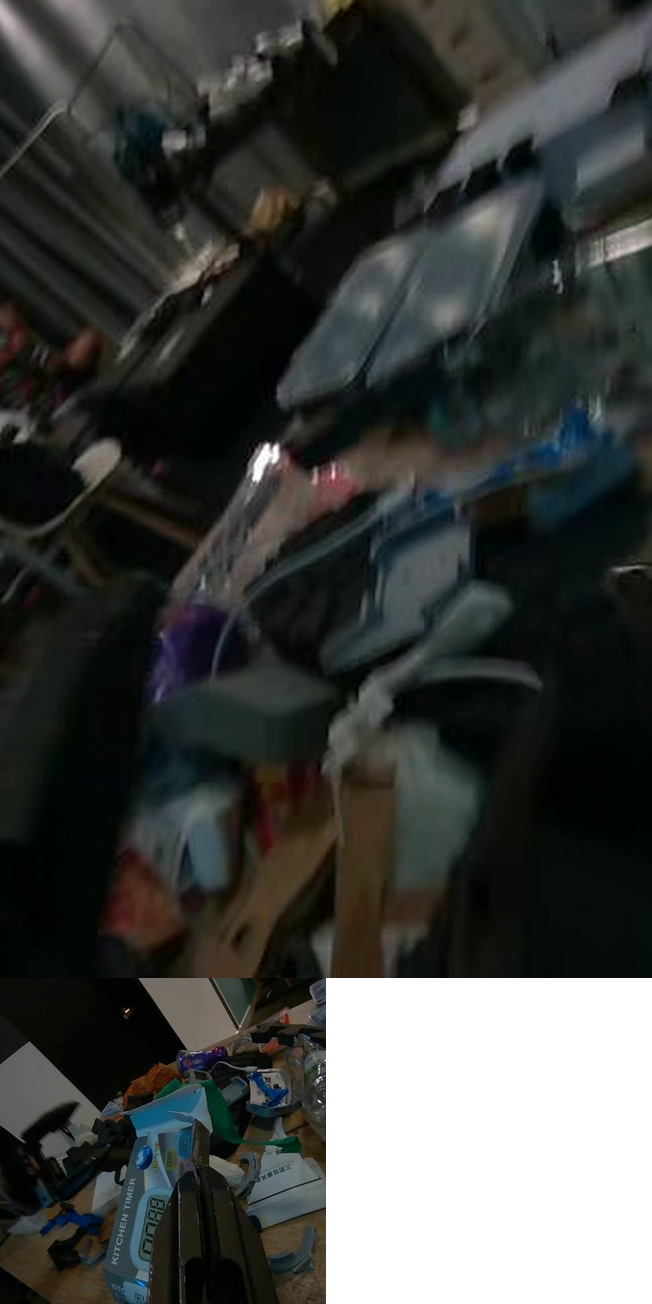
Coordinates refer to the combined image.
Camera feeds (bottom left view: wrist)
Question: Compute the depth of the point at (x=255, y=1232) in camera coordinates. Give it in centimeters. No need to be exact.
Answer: approximately 7 cm

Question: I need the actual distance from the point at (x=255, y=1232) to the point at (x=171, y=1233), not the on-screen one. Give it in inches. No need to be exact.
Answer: approximately 1 in

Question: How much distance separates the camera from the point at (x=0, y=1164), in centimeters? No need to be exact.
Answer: approximately 29 cm

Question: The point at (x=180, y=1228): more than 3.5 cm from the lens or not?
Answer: yes

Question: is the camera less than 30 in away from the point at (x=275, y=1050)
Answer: yes

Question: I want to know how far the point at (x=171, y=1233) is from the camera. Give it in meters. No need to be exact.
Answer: approximately 0.08 m

